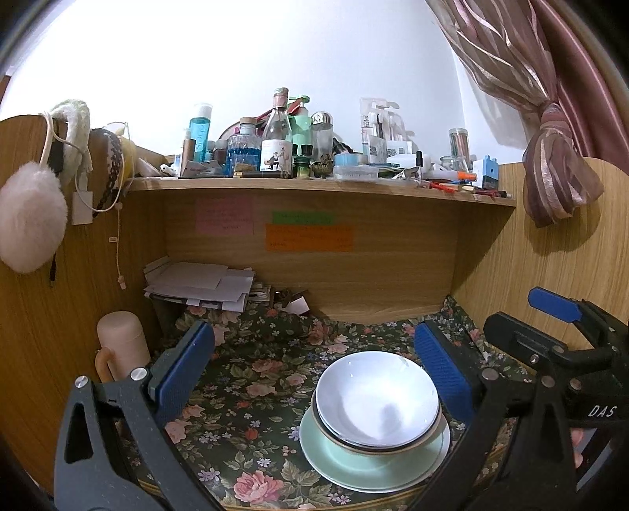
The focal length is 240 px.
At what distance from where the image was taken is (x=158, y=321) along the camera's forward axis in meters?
0.44

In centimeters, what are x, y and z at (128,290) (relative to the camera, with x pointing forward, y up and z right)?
(34.8, -7.0, -34.6)

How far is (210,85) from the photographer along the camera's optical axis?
47.9 centimetres

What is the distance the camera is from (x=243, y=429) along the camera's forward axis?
0.861 feet

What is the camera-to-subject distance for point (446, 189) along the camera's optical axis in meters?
0.36

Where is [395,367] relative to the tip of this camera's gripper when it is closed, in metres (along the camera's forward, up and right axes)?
(0.155, -0.119, 0.109)

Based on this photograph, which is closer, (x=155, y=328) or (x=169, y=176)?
(x=169, y=176)

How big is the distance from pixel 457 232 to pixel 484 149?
256 mm

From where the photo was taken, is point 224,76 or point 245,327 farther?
point 224,76

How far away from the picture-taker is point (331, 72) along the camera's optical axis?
506mm

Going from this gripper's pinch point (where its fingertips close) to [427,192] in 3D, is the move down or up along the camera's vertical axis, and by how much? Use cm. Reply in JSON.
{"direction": "up", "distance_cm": 13.3}

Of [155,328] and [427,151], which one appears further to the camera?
[427,151]

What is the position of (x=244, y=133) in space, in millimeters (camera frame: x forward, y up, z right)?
(358, 201, -118)

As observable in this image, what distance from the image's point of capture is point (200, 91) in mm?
479

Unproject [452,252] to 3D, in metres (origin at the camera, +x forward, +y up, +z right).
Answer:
(0.614, 0.003, 0.397)

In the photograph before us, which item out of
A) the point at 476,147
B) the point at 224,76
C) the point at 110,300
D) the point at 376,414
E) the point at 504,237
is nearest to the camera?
the point at 376,414

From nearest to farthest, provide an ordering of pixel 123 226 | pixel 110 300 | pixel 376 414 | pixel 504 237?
1. pixel 376 414
2. pixel 110 300
3. pixel 123 226
4. pixel 504 237

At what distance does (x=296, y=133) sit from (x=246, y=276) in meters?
0.32

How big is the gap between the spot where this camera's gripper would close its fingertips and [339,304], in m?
0.49

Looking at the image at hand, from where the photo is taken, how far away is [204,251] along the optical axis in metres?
0.55

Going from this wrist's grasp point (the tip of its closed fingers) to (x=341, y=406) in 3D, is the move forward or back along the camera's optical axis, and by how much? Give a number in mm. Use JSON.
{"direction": "forward", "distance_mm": 128}

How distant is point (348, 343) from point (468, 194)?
0.42m

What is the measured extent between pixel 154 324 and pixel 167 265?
0.489 feet

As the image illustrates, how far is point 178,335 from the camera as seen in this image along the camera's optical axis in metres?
0.40

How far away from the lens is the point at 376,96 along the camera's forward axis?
530 mm

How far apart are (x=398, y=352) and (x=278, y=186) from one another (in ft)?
1.38

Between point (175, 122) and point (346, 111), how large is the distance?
1.468 ft
